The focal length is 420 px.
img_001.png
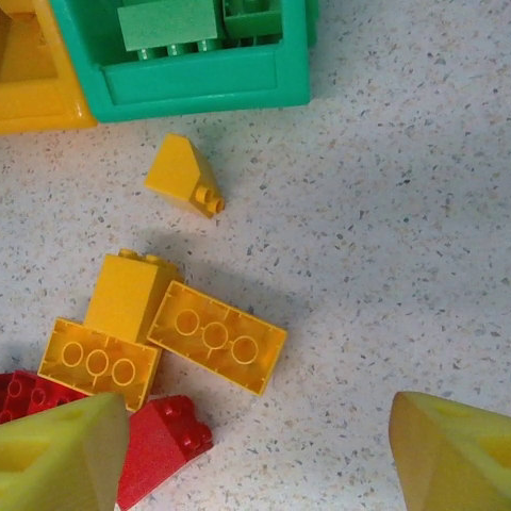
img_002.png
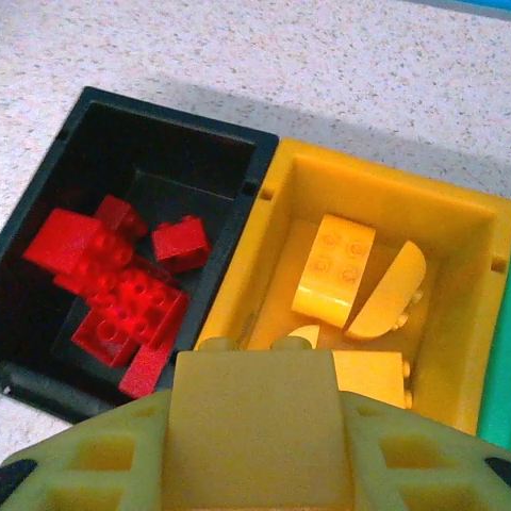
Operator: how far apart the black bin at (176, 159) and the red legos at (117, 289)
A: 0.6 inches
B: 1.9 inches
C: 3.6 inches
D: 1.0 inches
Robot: C
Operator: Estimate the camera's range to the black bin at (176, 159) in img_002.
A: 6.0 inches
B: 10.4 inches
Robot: B
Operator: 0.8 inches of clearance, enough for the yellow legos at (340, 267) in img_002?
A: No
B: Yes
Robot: A
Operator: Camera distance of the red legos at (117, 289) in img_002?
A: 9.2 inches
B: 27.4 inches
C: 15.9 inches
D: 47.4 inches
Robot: A
